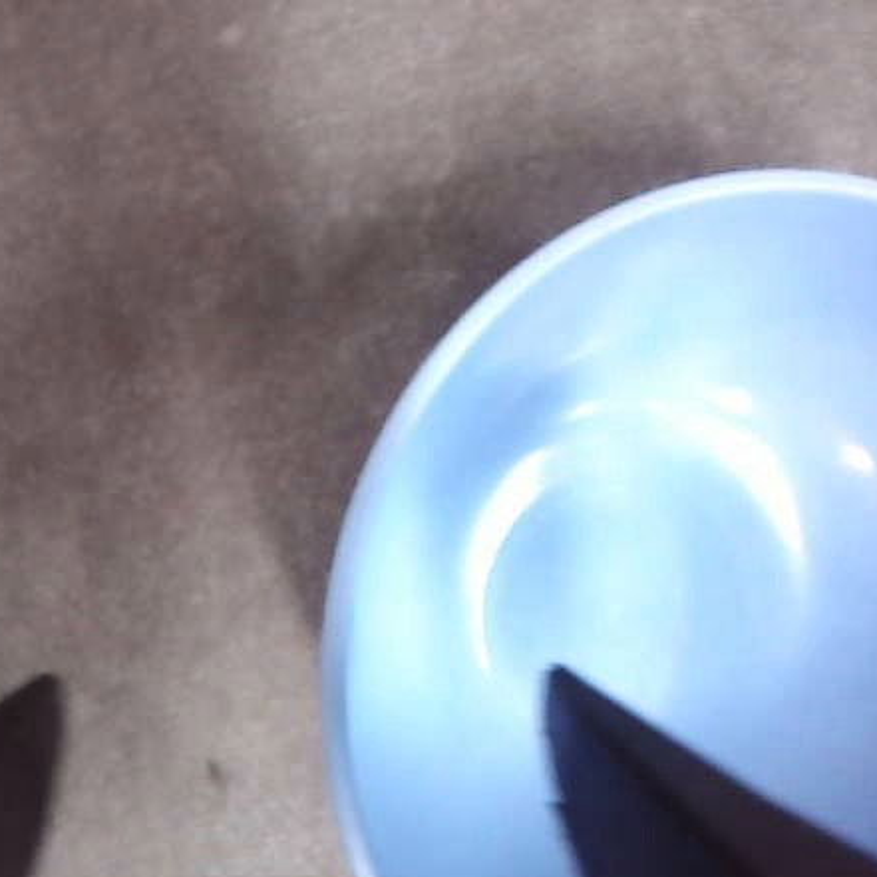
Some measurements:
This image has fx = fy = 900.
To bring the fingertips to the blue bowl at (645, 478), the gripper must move 6.3 cm right, 1.1 cm up and 5.5 cm forward.
